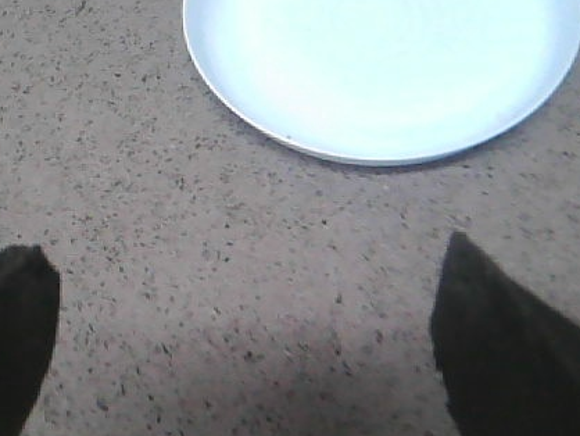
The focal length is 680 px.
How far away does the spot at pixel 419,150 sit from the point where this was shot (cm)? 29.5
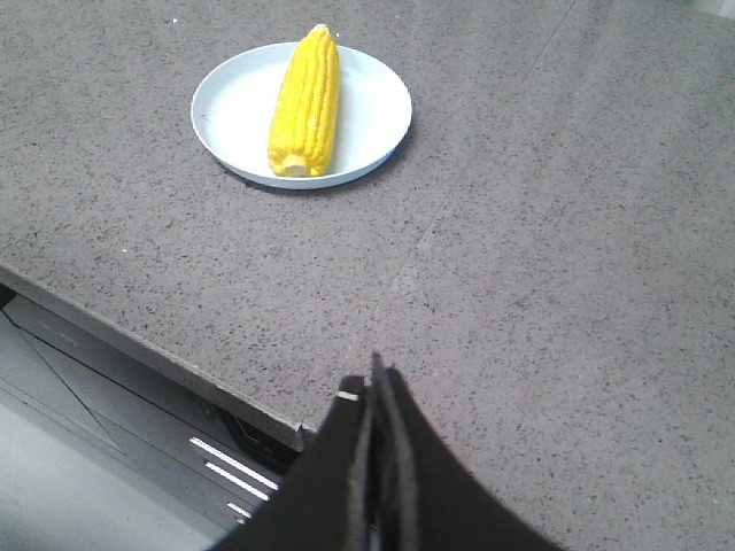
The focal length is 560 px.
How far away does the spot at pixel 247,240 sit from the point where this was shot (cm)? 41.1
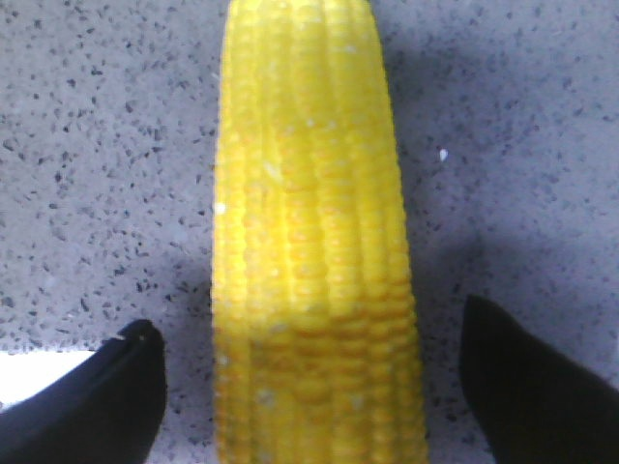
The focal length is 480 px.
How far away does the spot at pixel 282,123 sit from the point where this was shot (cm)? 10.7
